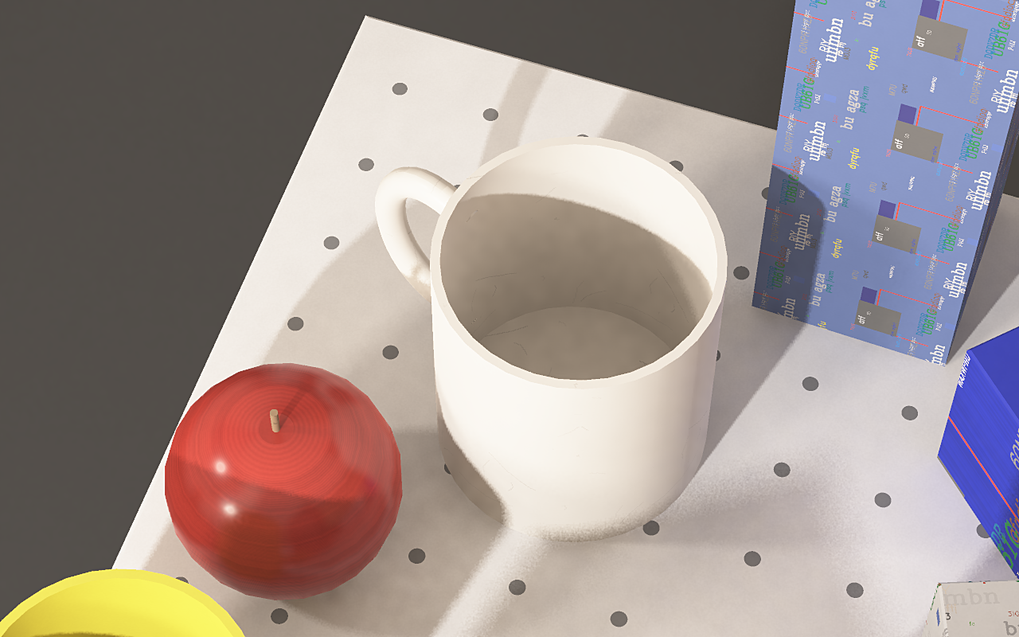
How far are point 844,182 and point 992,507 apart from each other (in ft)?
0.385

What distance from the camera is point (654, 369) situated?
2.743ft

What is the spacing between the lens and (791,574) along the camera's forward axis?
914 mm

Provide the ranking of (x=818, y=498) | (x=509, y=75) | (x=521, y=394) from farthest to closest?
(x=509, y=75)
(x=818, y=498)
(x=521, y=394)

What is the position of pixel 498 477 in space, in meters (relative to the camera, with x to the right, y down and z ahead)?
(-0.003, 0.050, 0.897)

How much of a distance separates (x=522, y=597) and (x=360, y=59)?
22.1cm

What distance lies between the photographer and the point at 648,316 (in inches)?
37.38

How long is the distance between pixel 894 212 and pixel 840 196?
18 mm

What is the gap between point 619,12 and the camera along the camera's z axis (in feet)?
5.874

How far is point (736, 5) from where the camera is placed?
70.59 inches

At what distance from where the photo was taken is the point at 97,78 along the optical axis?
1.764 m

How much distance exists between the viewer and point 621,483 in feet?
2.920

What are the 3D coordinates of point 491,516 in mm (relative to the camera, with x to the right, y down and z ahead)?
(-6, 65, 924)

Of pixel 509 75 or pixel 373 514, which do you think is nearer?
pixel 373 514

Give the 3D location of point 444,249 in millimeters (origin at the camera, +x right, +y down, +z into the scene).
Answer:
(-20, -21, 868)

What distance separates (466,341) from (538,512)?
0.088 m

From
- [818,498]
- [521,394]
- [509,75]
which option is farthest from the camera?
[509,75]

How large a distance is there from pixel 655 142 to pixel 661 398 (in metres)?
0.171

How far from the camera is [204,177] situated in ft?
5.664

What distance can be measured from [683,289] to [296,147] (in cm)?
85.0

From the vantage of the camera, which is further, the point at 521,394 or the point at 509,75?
the point at 509,75

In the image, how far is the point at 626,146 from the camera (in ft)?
2.876

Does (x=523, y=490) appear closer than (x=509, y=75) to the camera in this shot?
Yes
